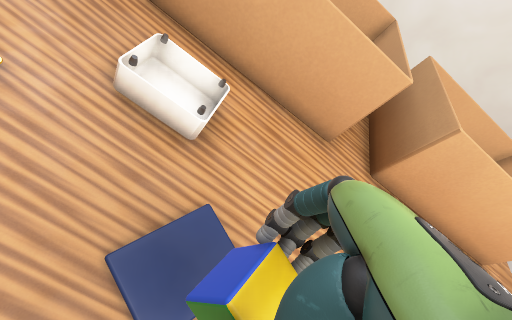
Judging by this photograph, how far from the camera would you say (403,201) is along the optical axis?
0.638 m

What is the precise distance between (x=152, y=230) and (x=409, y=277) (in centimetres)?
27.4

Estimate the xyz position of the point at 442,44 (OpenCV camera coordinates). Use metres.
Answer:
(0.980, -0.607, 1.368)

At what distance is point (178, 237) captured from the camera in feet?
0.968

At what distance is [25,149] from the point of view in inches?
10.29

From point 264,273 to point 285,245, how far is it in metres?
0.032

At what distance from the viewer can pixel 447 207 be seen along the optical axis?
612 millimetres

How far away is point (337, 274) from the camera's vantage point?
89 mm

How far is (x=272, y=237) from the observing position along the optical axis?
19.4 centimetres

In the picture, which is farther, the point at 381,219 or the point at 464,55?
the point at 464,55

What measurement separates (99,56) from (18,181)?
20.1 cm

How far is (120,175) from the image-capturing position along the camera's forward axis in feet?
0.985

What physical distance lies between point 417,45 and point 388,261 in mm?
1691

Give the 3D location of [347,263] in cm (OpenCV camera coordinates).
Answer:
(3.2, 3.7, 9.2)

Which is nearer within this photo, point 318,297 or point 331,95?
point 318,297

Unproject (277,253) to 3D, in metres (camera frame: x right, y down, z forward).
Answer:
(0.015, 0.066, 0.184)

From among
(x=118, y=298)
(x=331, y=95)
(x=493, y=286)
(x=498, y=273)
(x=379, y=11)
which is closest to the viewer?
(x=493, y=286)

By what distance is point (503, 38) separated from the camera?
1.280 m

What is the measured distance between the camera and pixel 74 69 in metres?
0.332

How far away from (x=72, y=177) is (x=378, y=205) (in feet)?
0.964

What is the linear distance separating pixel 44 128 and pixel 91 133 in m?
0.043

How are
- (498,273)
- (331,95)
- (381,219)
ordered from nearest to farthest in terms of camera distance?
(381,219) → (331,95) → (498,273)

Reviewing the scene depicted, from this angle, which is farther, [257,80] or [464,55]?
[464,55]
